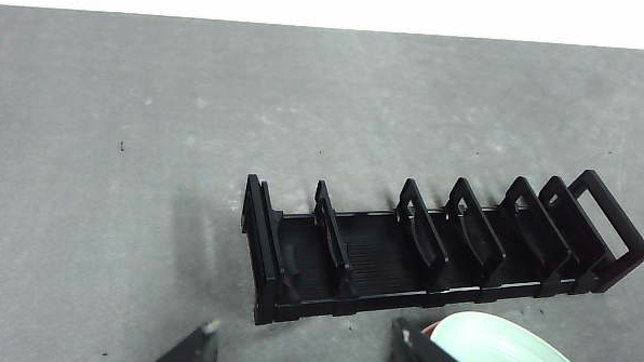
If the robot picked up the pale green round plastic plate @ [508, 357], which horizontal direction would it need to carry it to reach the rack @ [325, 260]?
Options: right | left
left

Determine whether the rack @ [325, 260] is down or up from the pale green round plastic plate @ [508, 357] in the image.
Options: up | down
up

